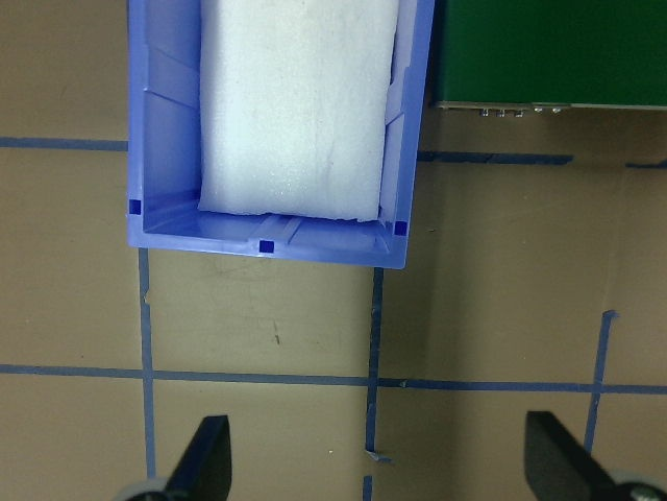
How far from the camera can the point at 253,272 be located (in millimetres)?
498

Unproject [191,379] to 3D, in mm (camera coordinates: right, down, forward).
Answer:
(-156, 137, 521)

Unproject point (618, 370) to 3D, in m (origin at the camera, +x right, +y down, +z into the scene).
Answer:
(0.303, 0.126, 0.518)

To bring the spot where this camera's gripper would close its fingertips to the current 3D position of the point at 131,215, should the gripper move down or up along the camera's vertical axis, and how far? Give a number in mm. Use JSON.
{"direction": "up", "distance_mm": 84}

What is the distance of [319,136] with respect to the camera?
0.438m

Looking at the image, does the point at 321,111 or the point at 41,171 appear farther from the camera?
the point at 41,171

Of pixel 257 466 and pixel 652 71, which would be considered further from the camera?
pixel 257 466

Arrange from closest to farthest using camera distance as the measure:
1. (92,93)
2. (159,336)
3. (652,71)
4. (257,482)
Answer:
(652,71) → (92,93) → (159,336) → (257,482)

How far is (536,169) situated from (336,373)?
11.51 inches

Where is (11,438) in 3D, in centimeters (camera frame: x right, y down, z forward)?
(-36.1, 20.8, 53.5)

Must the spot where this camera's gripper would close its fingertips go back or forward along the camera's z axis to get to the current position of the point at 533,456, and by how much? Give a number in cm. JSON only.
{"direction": "back", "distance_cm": 2.1}

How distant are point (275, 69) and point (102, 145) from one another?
19.1 centimetres

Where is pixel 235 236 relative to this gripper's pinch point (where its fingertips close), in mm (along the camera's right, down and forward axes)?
(-90, -70, 209)

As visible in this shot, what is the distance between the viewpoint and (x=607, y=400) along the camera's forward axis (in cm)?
52.5

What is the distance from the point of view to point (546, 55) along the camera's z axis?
38.6cm

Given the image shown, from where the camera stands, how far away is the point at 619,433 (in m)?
0.533

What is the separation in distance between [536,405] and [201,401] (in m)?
0.364

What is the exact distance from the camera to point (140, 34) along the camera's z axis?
324 mm

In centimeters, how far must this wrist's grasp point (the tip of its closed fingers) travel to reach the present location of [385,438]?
40.4

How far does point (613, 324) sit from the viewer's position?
0.508m

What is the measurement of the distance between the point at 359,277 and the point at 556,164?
0.225m

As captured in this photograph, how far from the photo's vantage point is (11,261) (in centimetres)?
49.7

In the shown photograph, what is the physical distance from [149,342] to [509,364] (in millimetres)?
384

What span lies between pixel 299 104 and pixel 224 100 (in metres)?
0.067

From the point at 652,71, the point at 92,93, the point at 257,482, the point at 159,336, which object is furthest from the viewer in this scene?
the point at 257,482

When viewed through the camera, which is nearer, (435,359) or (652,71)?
(652,71)

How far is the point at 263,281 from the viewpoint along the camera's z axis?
1.640 ft
